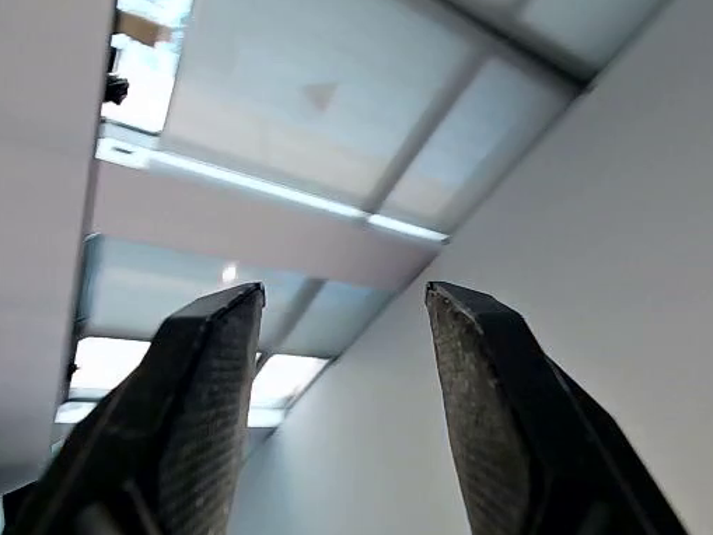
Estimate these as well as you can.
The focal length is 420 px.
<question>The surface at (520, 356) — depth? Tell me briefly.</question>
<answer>Relative to the camera, the surface at (520, 356) sits at a depth of 65mm.</answer>
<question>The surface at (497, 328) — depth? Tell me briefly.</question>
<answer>Relative to the camera, the surface at (497, 328) sits at a depth of 70mm.</answer>
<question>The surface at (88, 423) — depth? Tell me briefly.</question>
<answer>Relative to the camera, the surface at (88, 423) sits at a depth of 57mm.</answer>
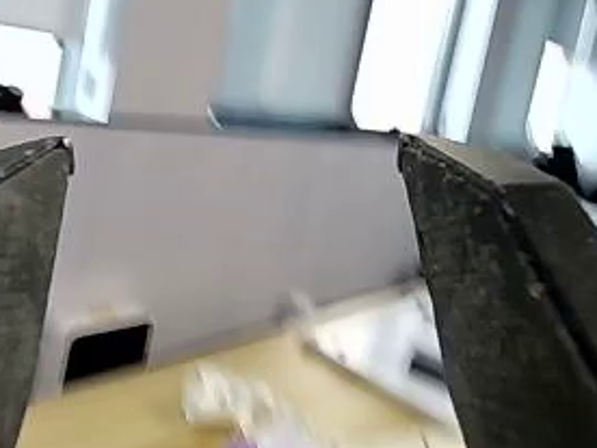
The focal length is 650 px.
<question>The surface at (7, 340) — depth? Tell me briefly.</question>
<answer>Relative to the camera, the surface at (7, 340) sits at a depth of 78mm.</answer>
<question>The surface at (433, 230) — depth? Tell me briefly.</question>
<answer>Relative to the camera, the surface at (433, 230) sits at a depth of 89mm.</answer>
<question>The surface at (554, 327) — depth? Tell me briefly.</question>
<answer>Relative to the camera, the surface at (554, 327) sits at a depth of 64mm.</answer>
